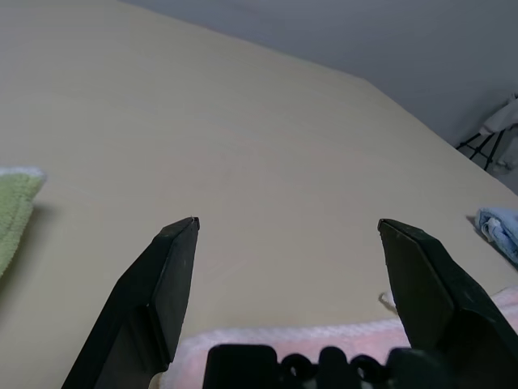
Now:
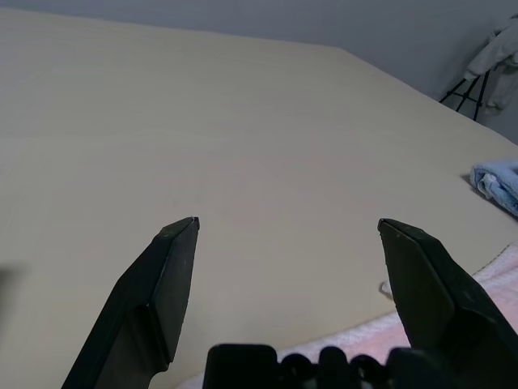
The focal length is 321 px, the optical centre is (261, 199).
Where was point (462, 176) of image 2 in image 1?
[467, 217]
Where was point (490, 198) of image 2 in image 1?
[492, 242]
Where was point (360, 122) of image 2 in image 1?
[378, 150]
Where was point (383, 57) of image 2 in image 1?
[405, 98]
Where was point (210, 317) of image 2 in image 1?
[224, 288]
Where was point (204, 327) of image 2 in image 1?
[218, 295]
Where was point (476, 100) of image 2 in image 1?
[487, 156]
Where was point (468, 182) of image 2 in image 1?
[472, 223]
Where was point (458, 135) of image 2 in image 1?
[468, 180]
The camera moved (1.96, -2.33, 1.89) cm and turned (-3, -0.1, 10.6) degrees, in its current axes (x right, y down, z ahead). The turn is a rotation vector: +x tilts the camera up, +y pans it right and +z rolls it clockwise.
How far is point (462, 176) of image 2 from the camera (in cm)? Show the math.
In image 1: (467, 217)
Lens distortion: small
Corrected for the turn = (467, 217) rotated by (3, 0.1, -10.6) degrees = (466, 162)
Parallax in y = 162 - 176 = -14 px
Pixels from centre = 162 - 199 = -37 px
Depth = (focal length * move down - pixels from centre * move ahead) / parallax = (321 * (-2.33) - (-37) * 1.89) / (-14) = (-747.93 - (-69.93)) / (-14) = -678 / (-14) = 48.4 cm
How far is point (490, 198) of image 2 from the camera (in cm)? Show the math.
In image 1: (492, 242)
Lens distortion: small
Corrected for the turn = (492, 242) rotated by (3, 0.1, -10.6) degrees = (495, 182)
Parallax in y = 182 - 198 = -16 px
Pixels from centre = 182 - 199 = -17 px
Depth = (focal length * move down - pixels from centre * move ahead) / parallax = (321 * (-2.33) - (-17) * 1.89) / (-16) = (-747.93 - (-32.13)) / (-16) = -715.8 / (-16) = 44.7 cm
